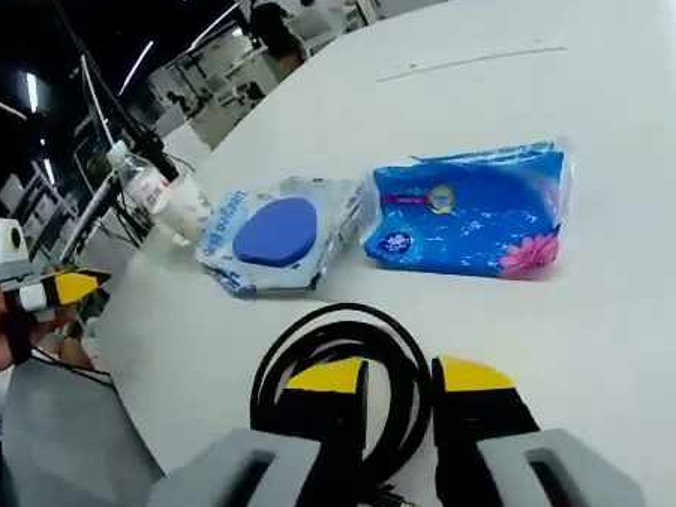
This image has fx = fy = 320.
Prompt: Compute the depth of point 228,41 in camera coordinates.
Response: around 420.1 centimeters

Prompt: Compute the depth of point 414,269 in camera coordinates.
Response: around 19.6 centimeters

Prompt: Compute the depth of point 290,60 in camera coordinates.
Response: around 318.3 centimeters

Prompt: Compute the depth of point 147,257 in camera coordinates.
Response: around 51.2 centimeters

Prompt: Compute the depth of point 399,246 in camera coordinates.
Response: around 20.6 centimeters

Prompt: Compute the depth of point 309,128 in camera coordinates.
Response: around 45.2 centimeters

